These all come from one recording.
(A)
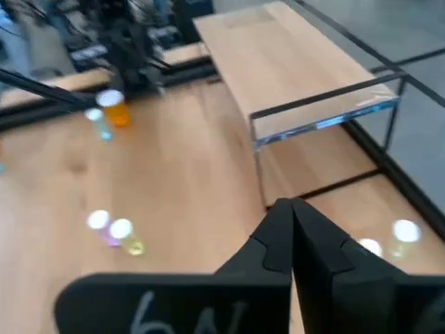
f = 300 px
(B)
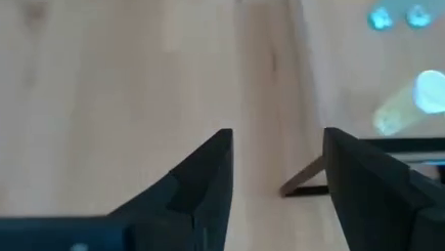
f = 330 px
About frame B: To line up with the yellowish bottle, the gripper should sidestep right.
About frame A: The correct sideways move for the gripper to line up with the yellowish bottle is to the left.
